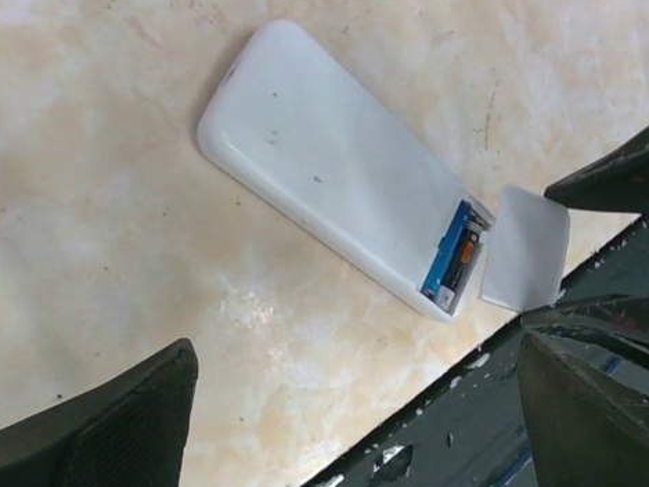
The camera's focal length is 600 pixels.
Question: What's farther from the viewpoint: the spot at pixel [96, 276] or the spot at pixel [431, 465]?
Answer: spot at pixel [431, 465]

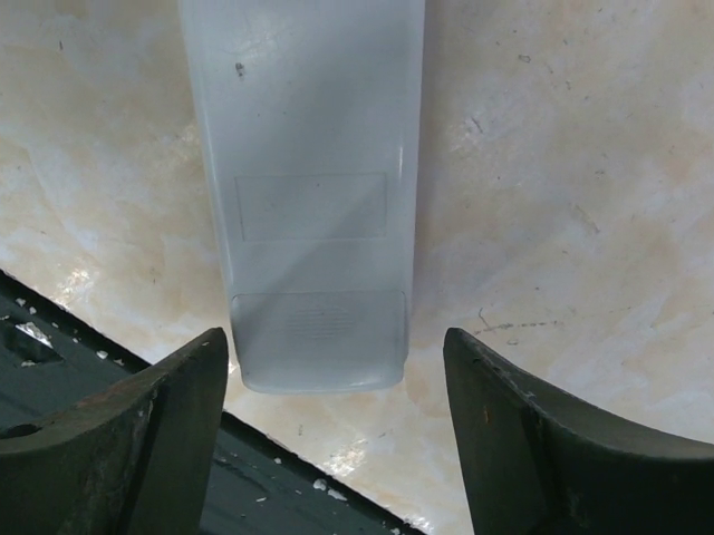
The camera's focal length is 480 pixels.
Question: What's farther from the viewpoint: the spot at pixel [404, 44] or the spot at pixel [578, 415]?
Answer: spot at pixel [404, 44]

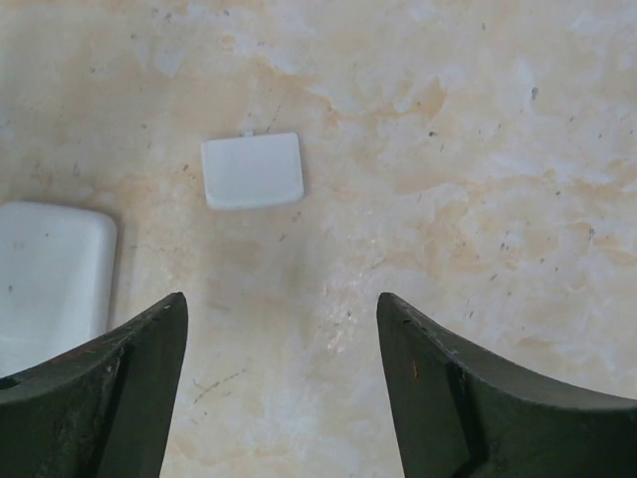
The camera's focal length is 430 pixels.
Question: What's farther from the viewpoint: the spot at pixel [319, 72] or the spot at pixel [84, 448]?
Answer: spot at pixel [319, 72]

